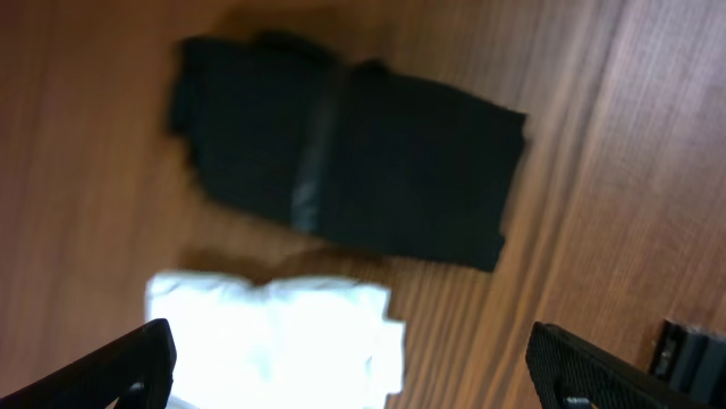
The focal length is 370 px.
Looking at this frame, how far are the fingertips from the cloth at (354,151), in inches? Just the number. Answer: 5.4
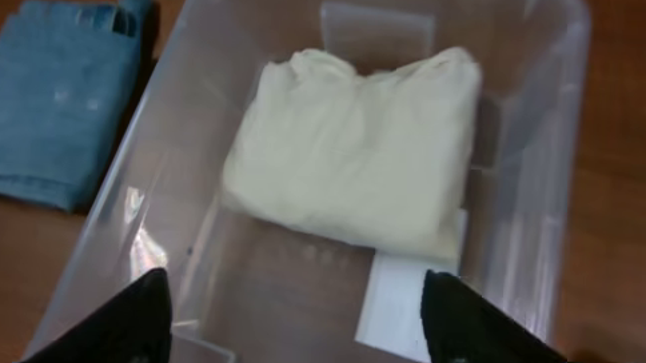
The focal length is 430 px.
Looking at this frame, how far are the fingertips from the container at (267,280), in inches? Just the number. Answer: 11.8
